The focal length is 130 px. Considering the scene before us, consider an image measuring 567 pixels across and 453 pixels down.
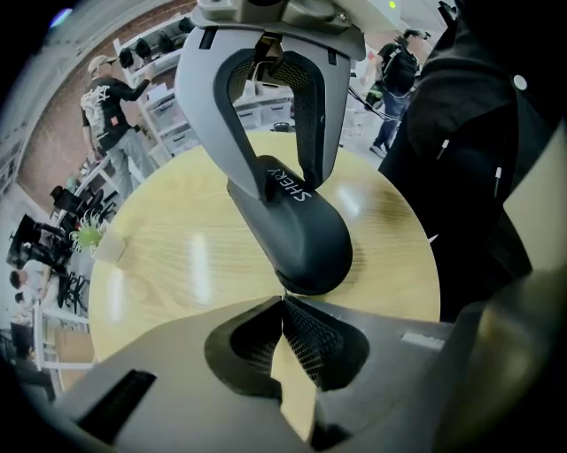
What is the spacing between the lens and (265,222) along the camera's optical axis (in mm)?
103

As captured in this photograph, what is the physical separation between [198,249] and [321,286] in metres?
0.137

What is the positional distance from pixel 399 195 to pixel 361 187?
6.9 cm

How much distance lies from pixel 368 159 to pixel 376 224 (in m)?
1.994

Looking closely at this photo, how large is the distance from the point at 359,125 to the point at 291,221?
266.2 centimetres

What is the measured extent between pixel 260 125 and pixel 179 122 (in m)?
1.137

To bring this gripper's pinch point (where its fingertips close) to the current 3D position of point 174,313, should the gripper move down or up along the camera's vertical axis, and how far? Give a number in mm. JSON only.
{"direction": "down", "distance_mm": 36}

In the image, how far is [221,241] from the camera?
5.72 inches

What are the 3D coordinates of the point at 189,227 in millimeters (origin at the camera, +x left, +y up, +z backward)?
(124, 1, -156)

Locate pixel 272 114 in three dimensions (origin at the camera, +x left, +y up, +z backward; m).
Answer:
(0.154, 1.660, -1.599)

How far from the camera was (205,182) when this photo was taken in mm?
203

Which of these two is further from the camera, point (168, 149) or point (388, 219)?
point (168, 149)

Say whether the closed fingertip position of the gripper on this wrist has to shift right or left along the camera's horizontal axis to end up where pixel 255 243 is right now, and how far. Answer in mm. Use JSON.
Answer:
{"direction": "left", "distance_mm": 38}

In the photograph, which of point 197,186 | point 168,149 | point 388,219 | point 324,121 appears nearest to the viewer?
point 324,121

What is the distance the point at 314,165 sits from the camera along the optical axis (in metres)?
0.097

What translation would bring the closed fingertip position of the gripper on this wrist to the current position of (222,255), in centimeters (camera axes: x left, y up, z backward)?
(7.3, 2.4, -2.6)

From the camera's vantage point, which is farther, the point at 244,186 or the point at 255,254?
the point at 255,254

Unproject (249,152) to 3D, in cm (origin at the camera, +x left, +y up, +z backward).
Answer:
(2.2, 4.9, -7.8)

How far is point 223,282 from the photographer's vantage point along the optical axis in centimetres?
12.2

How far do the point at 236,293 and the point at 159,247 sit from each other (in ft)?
0.431

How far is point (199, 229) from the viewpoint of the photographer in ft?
0.506

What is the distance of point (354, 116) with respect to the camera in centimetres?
151.9

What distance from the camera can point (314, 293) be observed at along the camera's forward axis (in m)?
0.087

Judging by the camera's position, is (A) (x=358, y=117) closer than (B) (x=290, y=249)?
No

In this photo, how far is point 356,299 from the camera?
0.113m

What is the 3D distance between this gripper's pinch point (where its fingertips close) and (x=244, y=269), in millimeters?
52

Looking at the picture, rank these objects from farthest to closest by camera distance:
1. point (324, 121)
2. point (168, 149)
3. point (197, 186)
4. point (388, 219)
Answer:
point (168, 149) → point (197, 186) → point (388, 219) → point (324, 121)
